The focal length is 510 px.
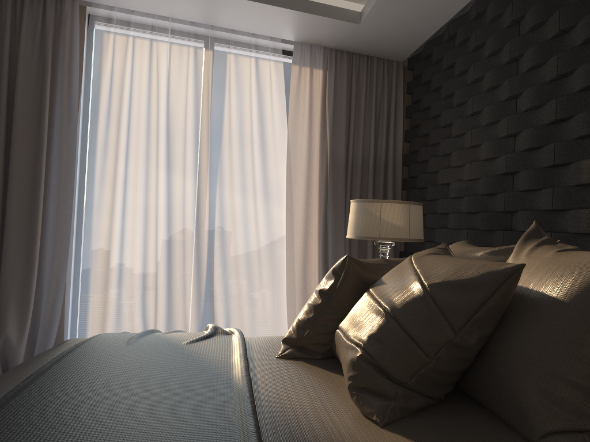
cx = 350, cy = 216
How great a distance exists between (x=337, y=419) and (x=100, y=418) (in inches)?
20.8

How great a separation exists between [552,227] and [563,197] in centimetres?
17

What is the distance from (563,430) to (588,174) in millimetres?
1230

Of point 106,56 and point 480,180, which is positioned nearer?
point 480,180

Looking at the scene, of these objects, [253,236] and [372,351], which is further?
[253,236]

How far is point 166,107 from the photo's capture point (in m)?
3.65

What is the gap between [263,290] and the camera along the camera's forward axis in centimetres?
390

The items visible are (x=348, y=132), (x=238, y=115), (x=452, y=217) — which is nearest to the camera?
(x=452, y=217)

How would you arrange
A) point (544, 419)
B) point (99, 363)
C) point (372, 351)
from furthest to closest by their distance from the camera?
point (99, 363) → point (372, 351) → point (544, 419)

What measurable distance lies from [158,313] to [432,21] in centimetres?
280

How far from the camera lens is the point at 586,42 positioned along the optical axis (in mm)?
2119

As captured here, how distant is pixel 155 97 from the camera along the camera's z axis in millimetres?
3536

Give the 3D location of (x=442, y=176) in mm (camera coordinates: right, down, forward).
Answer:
(618, -266, 3399)

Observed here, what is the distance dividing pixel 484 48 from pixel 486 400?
2.28m

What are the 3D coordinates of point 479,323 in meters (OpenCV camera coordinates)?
(0.32, 0.27, 1.26)

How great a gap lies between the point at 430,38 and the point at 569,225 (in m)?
2.34

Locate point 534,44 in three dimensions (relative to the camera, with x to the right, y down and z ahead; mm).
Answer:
(906, -846, 2490)

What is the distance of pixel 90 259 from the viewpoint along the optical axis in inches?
134

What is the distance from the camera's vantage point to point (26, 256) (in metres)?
3.13

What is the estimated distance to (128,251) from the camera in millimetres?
3489

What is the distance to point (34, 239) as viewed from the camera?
315 cm

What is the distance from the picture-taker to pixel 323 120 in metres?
4.01

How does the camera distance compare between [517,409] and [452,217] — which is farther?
[452,217]
